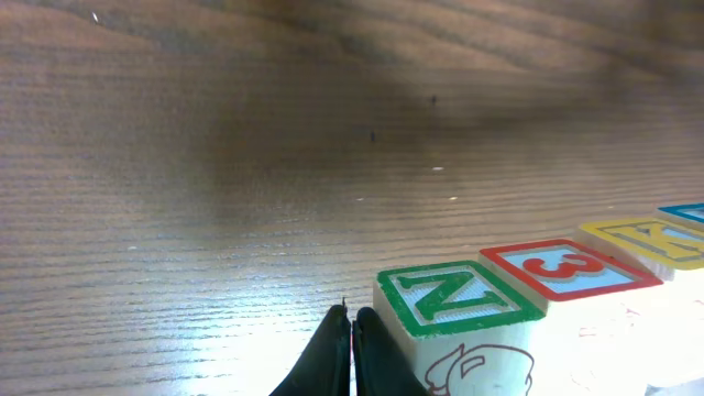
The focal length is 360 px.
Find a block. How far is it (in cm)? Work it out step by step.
Pixel: (460, 320)
Endpoints: (388, 328), (535, 328)
Apparent span = 535 - 388 = 147 px
True span ≈ 2.9 cm
Depth = focal length · true span / apparent span = 360 · 2.9 / 147 = 7.1 cm
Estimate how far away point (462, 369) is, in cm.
7.0
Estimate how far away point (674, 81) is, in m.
0.229
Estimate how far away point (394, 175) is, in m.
0.179
